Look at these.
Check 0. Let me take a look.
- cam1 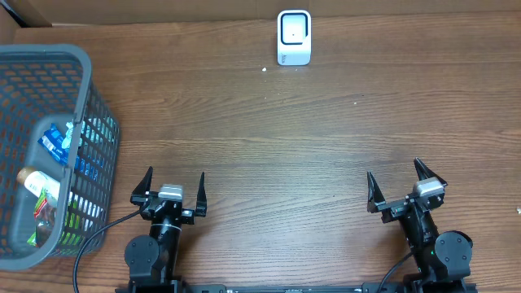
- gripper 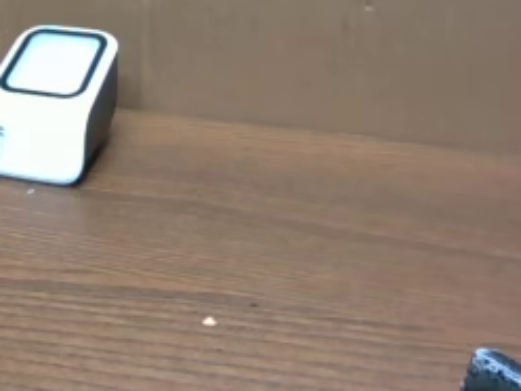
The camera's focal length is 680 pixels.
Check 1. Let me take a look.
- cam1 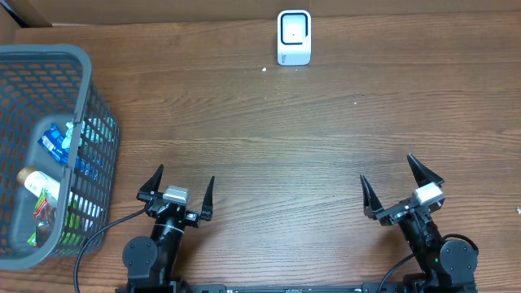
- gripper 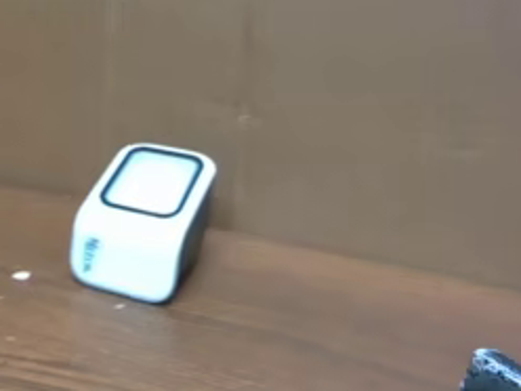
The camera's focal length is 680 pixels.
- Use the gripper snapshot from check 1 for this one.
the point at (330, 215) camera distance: 65.8 centimeters
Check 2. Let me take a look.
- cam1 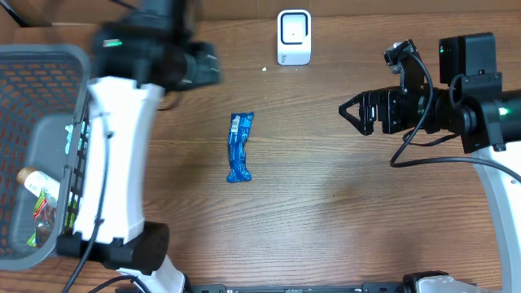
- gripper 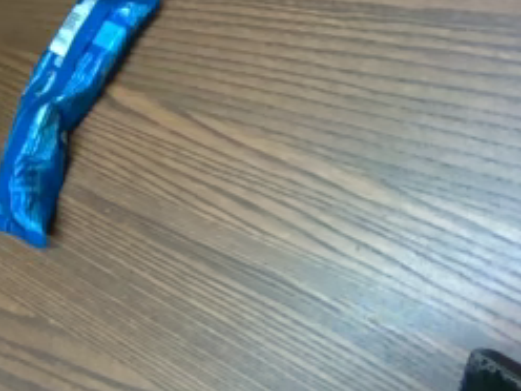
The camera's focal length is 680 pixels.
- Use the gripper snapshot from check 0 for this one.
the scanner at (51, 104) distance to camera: 48.7 centimeters
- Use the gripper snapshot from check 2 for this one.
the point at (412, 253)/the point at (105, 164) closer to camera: The point at (412, 253)
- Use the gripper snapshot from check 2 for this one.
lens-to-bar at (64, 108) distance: 43.1 centimeters
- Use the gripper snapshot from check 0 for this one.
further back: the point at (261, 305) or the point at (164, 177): The point at (164, 177)
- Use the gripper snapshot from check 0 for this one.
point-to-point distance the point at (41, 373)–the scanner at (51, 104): 21.9 centimeters
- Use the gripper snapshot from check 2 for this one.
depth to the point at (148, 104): 44.5 centimeters
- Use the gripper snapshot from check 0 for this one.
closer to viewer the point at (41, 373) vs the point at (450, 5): The point at (41, 373)
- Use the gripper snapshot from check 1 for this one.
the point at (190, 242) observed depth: 55.8 centimeters
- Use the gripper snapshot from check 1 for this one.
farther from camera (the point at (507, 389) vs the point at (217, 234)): The point at (217, 234)
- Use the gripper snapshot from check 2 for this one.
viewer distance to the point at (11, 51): 48.5 centimeters
